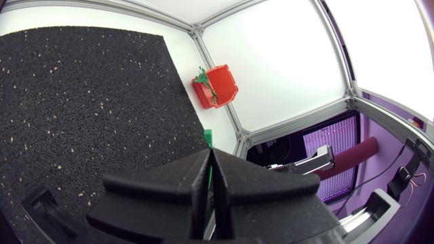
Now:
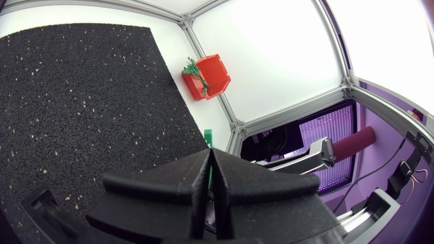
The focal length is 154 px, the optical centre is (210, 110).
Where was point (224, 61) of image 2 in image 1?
[232, 71]
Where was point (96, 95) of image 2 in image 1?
[113, 98]
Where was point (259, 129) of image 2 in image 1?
[264, 138]
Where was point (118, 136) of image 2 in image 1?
[133, 138]
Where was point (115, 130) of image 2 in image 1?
[130, 132]
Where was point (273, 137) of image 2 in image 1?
[277, 148]
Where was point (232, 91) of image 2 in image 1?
[239, 101]
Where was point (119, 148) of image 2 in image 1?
[133, 150]
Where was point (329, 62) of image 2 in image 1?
[333, 74]
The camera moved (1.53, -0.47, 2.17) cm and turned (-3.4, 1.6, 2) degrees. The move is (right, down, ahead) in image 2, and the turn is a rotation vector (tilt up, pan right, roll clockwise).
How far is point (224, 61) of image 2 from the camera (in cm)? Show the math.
Match in image 1: (232, 71)
Lens distortion: small
Corrected for the turn = (232, 71) rotated by (3.4, -1.6, -2) degrees = (226, 61)
Shift in x = 226 - 224 = 2 px, too small to triangulate
Depth by eye: about 80.7 cm
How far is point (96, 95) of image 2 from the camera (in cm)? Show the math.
Match in image 1: (113, 98)
Lens distortion: too large to triangulate
Depth by eye: about 22.9 cm
